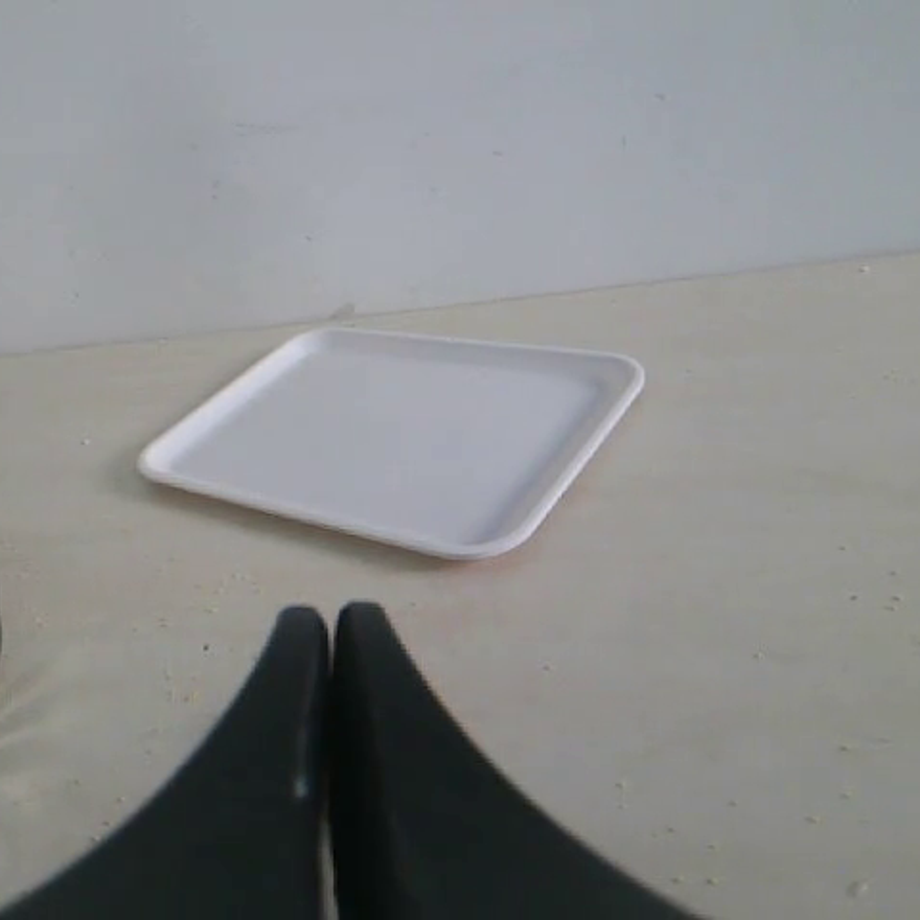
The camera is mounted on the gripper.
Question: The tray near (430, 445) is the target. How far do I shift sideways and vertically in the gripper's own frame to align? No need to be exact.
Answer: 0.06 m right; 0.13 m down.

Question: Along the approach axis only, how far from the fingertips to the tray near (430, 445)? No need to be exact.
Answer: About 0.39 m.

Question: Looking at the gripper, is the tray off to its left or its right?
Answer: Right.

